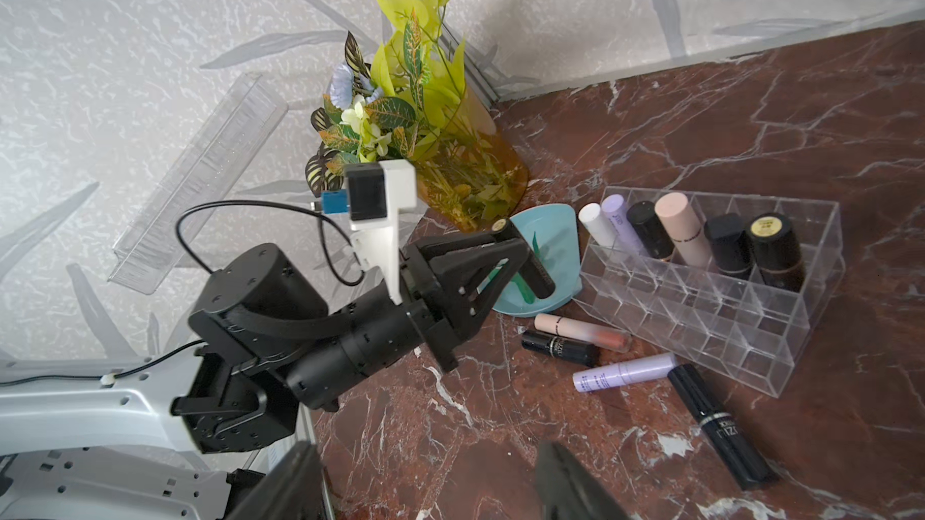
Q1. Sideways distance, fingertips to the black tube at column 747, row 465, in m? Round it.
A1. Right: 0.20 meters.

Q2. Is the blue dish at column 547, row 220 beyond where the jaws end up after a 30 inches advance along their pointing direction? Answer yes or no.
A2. No.

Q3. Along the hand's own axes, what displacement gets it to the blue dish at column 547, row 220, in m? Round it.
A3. Right: 0.16 meters, down: 0.07 meters, forward: 0.36 meters.

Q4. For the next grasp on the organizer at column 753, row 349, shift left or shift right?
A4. Right.

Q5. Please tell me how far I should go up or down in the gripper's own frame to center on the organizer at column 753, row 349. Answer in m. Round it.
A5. Down: 0.07 meters.

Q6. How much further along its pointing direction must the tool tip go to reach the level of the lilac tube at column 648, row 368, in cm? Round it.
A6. 15 centimeters.

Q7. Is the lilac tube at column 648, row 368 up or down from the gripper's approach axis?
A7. Down.

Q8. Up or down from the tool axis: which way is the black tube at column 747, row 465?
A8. Down.

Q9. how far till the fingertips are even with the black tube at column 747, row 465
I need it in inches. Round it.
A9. 3 inches.

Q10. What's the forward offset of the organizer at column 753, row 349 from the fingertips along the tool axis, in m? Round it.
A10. 0.13 meters.

